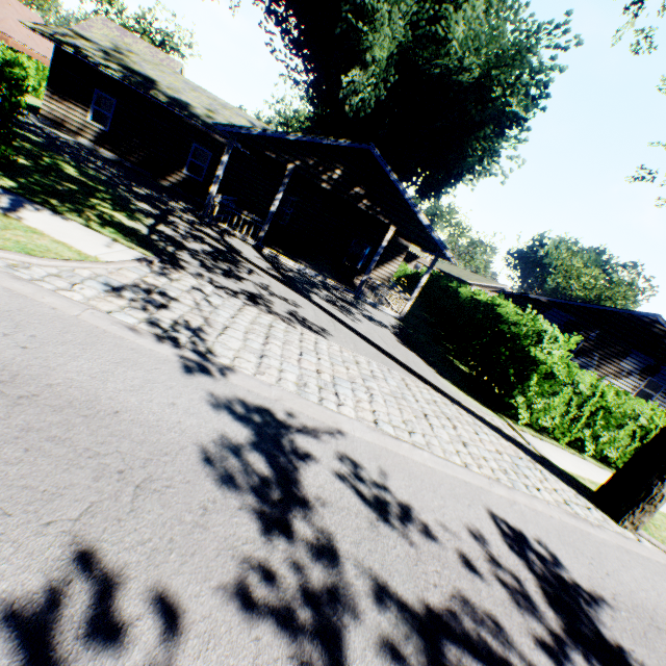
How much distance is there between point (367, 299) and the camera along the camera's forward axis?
52.1 feet

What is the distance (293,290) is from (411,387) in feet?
17.0

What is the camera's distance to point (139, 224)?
30.2ft

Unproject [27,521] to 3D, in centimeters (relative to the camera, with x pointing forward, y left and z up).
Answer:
(210, 192, -119)

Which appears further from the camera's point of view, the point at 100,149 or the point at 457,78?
the point at 457,78

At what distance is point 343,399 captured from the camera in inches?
223

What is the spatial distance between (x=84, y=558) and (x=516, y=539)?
4938mm

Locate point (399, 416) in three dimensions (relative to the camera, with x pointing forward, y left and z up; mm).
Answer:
(6105, -1212, -1536)

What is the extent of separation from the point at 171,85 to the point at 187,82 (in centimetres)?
265

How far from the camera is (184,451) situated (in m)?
3.16

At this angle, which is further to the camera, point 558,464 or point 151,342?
point 558,464

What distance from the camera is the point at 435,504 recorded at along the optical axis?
436 centimetres

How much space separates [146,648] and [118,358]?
2874 mm

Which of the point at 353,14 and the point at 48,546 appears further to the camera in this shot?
the point at 353,14

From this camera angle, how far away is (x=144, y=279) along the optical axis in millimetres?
6016

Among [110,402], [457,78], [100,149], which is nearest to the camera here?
[110,402]

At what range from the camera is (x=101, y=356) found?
3.75 m

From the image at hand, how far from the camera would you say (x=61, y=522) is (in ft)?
7.14

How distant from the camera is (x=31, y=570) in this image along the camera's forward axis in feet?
6.25

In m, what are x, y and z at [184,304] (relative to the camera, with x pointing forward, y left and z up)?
(5.91, 2.63, 0.51)

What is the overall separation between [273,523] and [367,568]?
95cm

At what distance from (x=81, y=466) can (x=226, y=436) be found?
130cm

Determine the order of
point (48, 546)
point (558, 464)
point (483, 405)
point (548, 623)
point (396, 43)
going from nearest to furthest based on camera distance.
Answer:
point (48, 546), point (548, 623), point (558, 464), point (483, 405), point (396, 43)
